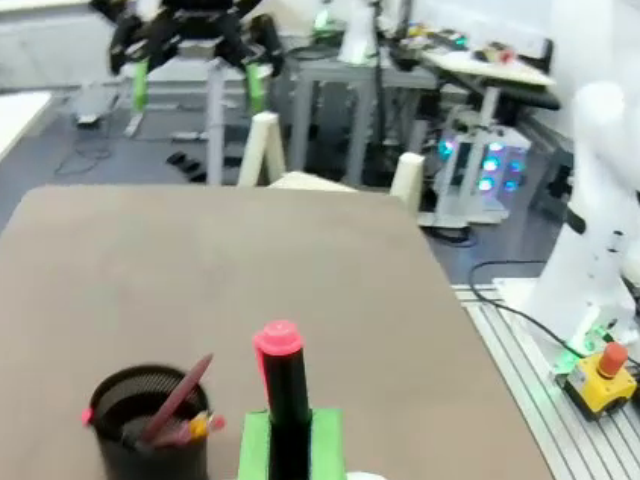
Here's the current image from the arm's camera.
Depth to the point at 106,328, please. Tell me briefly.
That's 55 cm.
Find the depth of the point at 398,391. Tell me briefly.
It's about 53 cm away.
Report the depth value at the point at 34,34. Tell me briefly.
Maybe 334 cm.
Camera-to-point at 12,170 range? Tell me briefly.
Estimated at 289 cm.
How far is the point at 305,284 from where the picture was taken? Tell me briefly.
About 66 cm from the camera.
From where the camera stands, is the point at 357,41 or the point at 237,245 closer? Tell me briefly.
The point at 237,245, I think.
